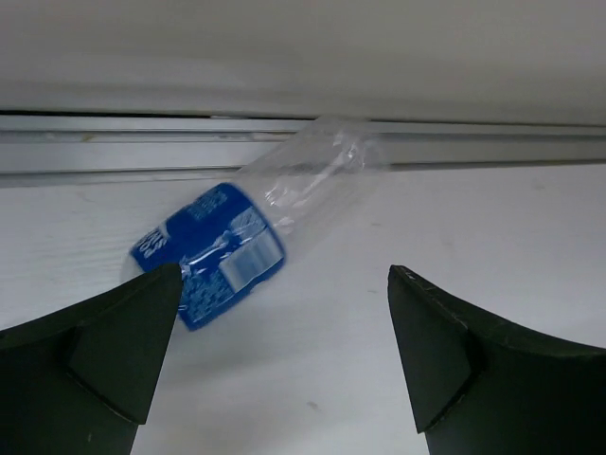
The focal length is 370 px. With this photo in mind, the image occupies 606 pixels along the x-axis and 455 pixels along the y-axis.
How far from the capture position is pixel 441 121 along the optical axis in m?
0.335

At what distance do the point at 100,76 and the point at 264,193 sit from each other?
0.124 metres

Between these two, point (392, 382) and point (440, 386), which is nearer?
point (440, 386)

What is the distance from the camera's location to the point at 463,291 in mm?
310

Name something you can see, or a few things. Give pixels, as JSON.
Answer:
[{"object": "blue-labelled bottle", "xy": [270, 223]}]

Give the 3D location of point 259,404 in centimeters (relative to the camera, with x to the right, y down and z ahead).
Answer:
(-2.4, 11.4, 24.5)

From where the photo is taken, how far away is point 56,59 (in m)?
0.195

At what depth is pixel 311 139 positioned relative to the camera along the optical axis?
28.9 cm

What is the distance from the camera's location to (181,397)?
23.1 cm

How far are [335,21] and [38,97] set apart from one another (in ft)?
0.596

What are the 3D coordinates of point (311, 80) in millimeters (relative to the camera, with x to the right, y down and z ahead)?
(10, -101, 248)

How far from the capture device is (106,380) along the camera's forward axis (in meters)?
0.095

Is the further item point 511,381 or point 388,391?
point 388,391

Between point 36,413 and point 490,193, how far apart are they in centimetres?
35.8

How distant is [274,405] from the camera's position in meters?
0.247

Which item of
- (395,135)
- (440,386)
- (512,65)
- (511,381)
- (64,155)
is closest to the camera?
(511,381)

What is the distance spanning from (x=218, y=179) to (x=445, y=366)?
8.06 inches

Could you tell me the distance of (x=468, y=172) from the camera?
1.092ft
